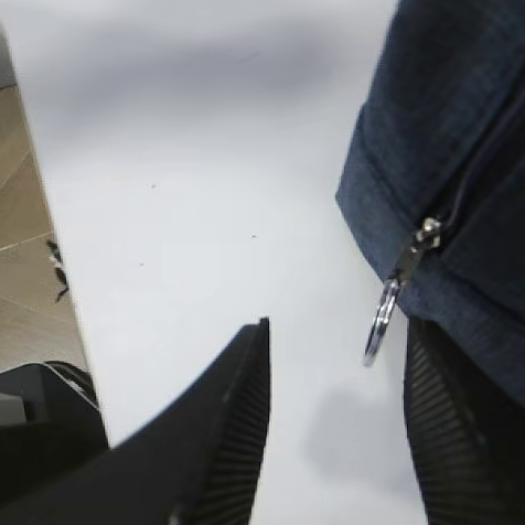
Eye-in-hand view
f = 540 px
* **the zipper near (469, 185) lateral side:** right
* **depth reading for the zipper near (469, 185):** 112 mm
